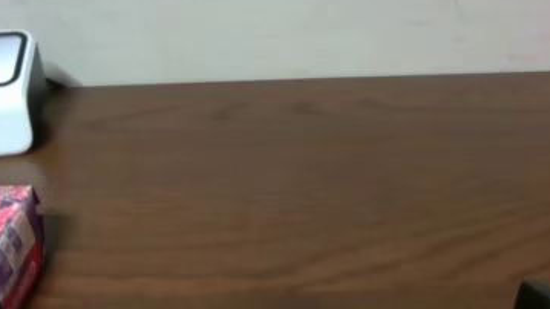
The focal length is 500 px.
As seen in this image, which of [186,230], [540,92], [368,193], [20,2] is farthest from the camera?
[540,92]

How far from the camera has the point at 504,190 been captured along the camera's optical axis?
41.5cm

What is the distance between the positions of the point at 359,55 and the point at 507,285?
1.154ft

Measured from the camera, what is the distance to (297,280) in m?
0.33

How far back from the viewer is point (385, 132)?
0.50m

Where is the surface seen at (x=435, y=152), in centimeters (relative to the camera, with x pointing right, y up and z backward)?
(14.7, 0.2, -46.6)

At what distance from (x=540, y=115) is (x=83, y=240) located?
1.520ft

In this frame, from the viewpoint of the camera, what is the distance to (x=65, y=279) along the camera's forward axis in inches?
12.88

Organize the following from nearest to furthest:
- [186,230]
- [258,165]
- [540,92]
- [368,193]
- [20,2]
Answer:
1. [186,230]
2. [368,193]
3. [258,165]
4. [20,2]
5. [540,92]

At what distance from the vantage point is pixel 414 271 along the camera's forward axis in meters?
0.34

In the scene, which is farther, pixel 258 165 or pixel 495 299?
pixel 258 165

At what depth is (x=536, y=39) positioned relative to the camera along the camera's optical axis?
0.61 m

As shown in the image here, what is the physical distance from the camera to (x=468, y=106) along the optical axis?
549 millimetres

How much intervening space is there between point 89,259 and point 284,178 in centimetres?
17.2

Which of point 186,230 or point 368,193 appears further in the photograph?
point 368,193

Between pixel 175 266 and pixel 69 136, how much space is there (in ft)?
0.75

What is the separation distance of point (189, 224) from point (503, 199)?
249 millimetres

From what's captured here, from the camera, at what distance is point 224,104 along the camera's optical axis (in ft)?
1.82

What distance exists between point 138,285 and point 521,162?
0.34 metres

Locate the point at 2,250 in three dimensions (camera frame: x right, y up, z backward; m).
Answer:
(-0.157, -0.055, -0.277)

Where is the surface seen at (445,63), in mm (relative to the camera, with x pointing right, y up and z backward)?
(208, 112, -623)

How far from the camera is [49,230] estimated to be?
369 millimetres

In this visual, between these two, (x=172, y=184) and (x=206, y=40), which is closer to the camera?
(x=172, y=184)
